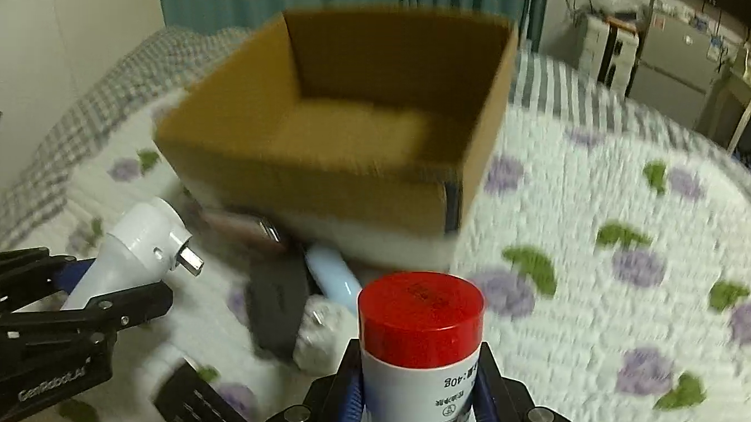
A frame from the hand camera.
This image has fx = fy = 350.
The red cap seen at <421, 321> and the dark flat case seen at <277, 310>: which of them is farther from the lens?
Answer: The dark flat case
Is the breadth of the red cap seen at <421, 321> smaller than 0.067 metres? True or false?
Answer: True
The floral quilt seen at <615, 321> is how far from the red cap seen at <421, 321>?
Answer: 0.184 metres
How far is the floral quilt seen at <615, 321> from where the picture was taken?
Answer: 0.207 metres
